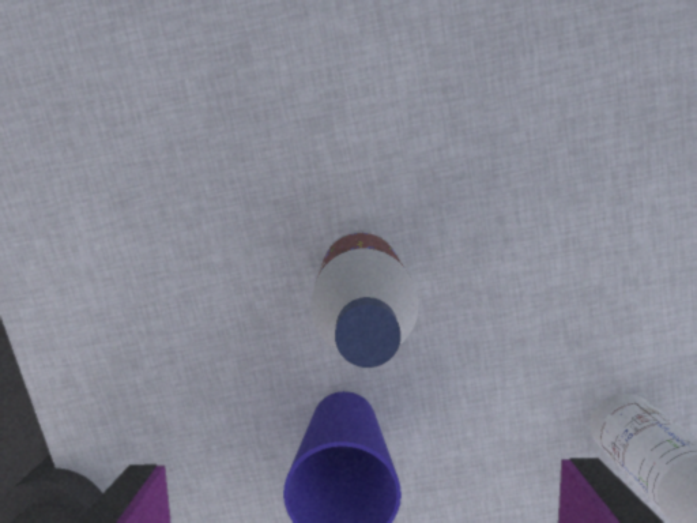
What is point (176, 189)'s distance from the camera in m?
0.345

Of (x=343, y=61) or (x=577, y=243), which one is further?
(x=577, y=243)

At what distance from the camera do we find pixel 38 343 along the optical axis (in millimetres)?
369

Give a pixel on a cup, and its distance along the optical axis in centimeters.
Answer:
(342,470), 35.7 centimeters

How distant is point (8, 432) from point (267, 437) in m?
1.122

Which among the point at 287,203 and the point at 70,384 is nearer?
the point at 287,203

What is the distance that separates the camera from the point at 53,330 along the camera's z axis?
0.367 metres

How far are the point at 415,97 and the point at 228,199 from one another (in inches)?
6.46

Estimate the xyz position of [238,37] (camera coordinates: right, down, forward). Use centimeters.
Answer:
(-8.1, -16.5, 32.5)

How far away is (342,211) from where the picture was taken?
0.348m

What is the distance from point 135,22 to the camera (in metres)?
0.324

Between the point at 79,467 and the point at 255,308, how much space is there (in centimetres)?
21.7

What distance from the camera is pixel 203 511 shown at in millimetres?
397

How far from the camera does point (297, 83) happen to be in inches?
13.02

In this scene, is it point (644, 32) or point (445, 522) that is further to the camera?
point (445, 522)

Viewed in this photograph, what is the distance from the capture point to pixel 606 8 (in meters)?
0.320

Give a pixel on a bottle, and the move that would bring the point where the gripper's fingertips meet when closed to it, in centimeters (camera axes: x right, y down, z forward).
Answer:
(365, 316), offset (0.4, -3.0, 9.8)

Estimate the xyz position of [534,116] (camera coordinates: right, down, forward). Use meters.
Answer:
(0.141, -0.110, 0.334)

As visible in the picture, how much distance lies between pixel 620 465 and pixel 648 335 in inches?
4.17
